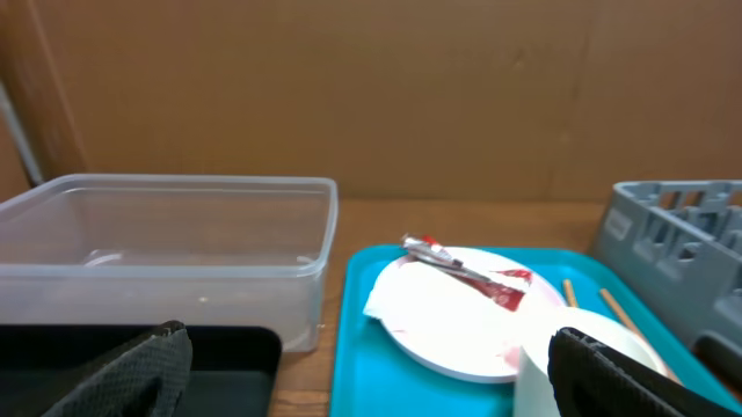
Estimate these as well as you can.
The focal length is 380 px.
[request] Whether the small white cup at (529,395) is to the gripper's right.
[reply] Yes.
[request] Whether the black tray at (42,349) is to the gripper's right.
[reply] No.
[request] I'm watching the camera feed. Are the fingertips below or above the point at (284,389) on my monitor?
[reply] In the picture, the fingertips are above the point at (284,389).
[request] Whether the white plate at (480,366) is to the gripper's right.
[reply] Yes.
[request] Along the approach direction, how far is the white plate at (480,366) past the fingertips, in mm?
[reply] Around 155 millimetres to go.
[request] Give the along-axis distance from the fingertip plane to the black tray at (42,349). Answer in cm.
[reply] Looks like 14.2 centimetres.
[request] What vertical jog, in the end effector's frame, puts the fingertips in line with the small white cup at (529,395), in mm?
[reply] It's 128 millimetres down.
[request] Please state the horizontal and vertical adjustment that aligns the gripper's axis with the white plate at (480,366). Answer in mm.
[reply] Move 91 millimetres right and 185 millimetres down.
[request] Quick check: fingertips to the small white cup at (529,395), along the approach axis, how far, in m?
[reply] About 0.083 metres.
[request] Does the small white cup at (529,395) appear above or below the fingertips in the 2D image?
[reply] In the 2D image, the small white cup at (529,395) is below the fingertips.
